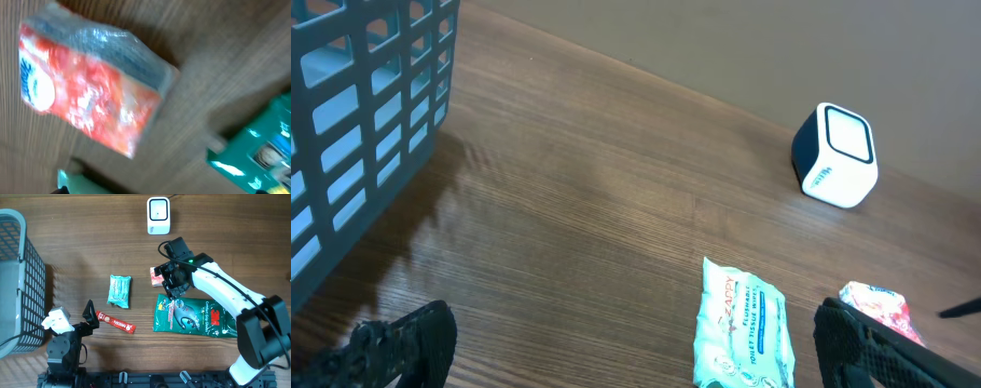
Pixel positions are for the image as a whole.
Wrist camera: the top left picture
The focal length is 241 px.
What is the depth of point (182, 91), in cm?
13.2
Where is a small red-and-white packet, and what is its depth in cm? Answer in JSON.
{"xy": [90, 91], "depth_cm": 11.3}
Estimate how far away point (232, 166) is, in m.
0.14
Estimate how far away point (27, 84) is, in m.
0.12
